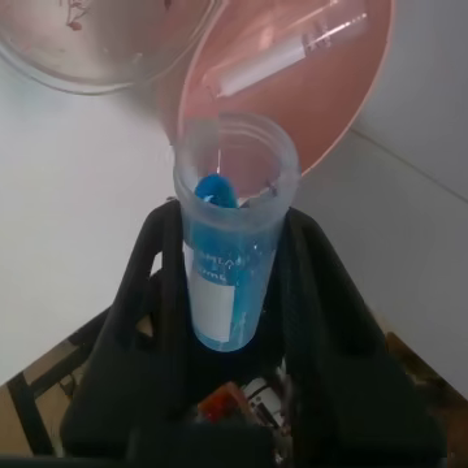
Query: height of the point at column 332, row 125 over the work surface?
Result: approximately 6.6cm
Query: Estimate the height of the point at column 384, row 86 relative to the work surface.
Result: approximately 2.7cm
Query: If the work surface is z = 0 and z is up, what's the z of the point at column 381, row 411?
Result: approximately 22.1cm
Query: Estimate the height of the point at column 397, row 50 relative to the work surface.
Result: approximately 3.5cm
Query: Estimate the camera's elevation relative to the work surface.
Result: approximately 22.6cm
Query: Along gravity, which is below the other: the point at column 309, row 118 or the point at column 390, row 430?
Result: the point at column 309, row 118
